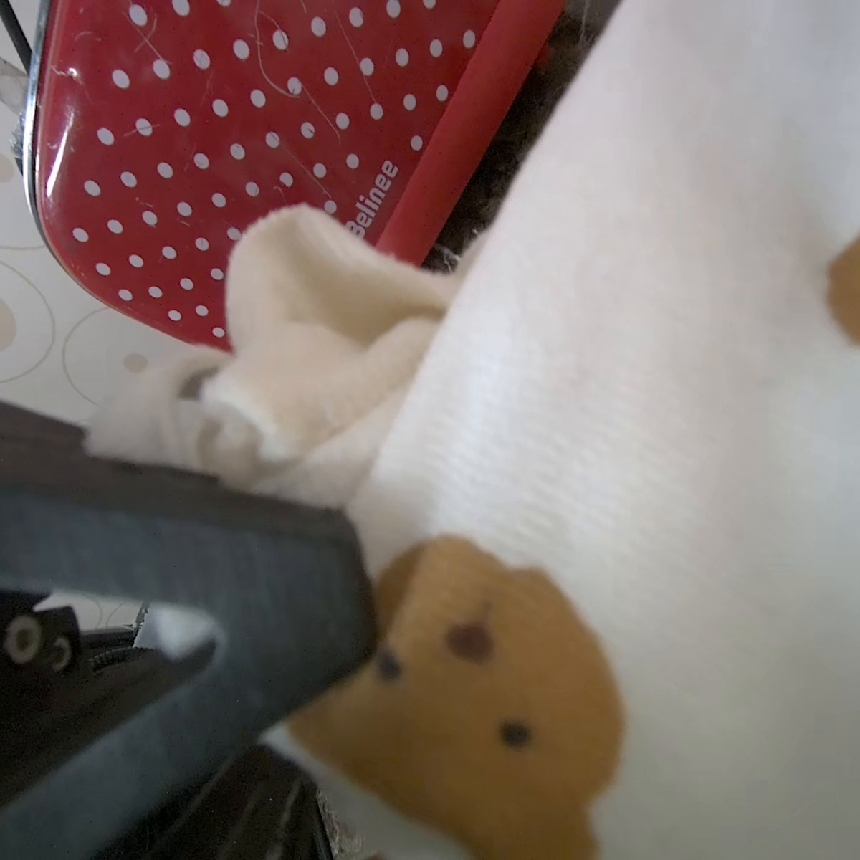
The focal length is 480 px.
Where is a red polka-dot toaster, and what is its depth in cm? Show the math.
Location: (211, 112)
Opposite edges: (24, 174), (470, 174)
Apparent span = 470 − 24 = 446 px
Actual span ≈ 20.9 cm
Distance from the camera = focal length × actual span / apparent span = 480 × 20.9 / 446 = 22.5 cm
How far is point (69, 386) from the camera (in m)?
0.409
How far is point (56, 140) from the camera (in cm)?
20.9
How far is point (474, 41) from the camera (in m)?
0.229
